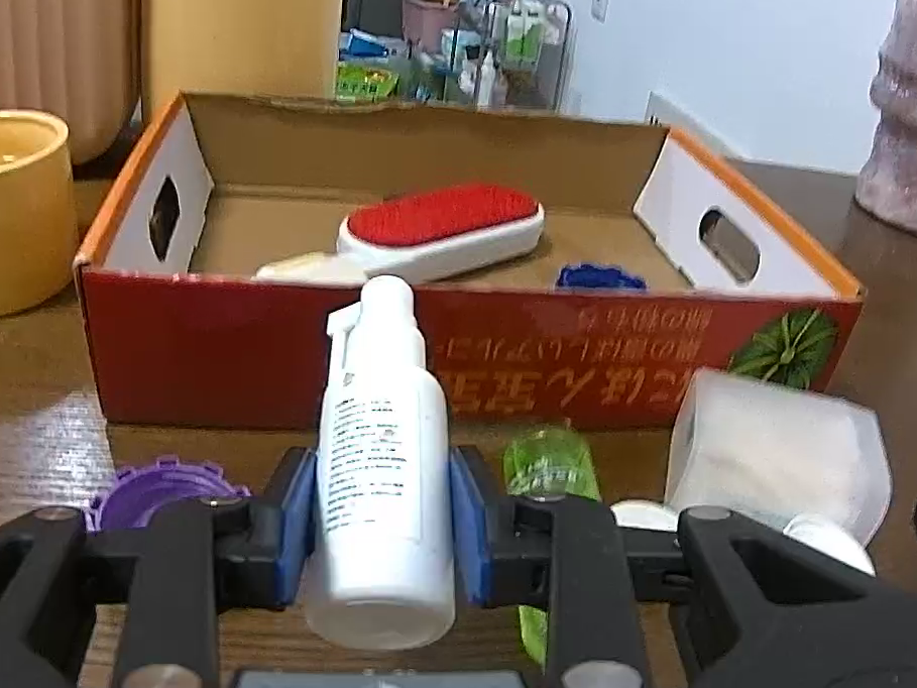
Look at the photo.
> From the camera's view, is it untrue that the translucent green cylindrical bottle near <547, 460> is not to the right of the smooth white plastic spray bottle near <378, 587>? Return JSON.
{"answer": "yes"}
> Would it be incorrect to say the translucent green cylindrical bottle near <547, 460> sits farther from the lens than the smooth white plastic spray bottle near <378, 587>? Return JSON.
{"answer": "no"}
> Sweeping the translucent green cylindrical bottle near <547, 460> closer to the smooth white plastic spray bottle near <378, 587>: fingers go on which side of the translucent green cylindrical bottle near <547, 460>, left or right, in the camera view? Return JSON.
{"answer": "right"}
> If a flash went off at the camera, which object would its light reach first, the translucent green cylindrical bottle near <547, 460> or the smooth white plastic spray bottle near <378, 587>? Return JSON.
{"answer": "the smooth white plastic spray bottle"}
